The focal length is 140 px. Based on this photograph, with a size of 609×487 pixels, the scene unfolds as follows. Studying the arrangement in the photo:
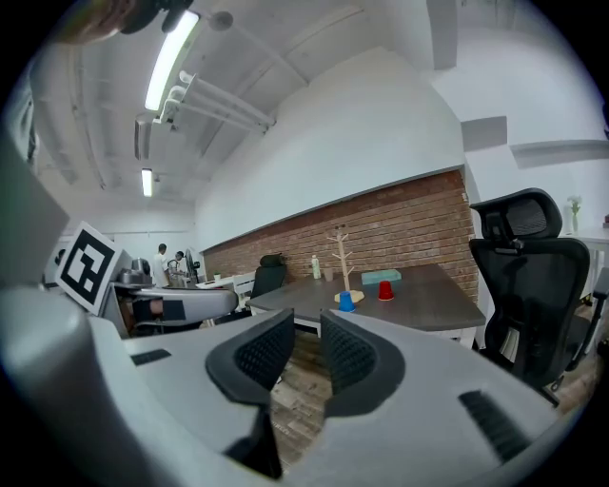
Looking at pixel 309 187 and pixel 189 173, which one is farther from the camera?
pixel 189 173

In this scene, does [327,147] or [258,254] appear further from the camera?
[258,254]

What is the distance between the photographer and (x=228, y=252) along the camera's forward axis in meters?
2.778

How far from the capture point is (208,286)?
5.572 ft

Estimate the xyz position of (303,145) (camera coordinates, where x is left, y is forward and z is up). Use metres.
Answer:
(0.033, 1.375, 1.010)

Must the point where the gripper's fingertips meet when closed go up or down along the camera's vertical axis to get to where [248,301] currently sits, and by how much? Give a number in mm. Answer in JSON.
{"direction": "down", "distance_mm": 376}

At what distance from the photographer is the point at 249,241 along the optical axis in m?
2.261

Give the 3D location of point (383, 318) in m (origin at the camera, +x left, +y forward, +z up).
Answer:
(-0.284, 0.447, -0.288)

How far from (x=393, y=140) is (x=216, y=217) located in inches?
128.96

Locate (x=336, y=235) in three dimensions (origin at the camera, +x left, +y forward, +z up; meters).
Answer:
(-0.292, 1.364, 0.038)

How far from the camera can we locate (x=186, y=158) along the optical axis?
2246 mm

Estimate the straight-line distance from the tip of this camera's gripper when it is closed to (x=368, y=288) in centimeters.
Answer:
80.7

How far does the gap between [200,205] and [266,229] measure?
10.506 ft

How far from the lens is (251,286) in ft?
5.691

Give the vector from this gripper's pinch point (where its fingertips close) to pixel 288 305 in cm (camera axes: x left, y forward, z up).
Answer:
(8.9, 64.7, -31.8)

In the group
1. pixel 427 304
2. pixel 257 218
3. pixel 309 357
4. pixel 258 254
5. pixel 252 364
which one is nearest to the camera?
pixel 252 364

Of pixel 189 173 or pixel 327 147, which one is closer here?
pixel 327 147

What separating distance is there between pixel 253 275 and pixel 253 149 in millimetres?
1854

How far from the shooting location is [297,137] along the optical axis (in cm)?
141.6

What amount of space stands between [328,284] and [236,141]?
279.6 centimetres

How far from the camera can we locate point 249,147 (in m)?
1.980

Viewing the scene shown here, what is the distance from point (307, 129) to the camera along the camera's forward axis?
1.326 metres

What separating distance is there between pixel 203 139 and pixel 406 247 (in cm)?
338.3

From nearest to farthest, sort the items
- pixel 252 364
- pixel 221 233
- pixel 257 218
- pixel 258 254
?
pixel 252 364 < pixel 257 218 < pixel 258 254 < pixel 221 233

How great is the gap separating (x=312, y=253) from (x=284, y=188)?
0.794m

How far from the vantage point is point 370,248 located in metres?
1.176

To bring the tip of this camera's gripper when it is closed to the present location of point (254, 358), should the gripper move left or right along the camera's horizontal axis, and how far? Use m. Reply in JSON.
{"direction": "left", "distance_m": 0.022}
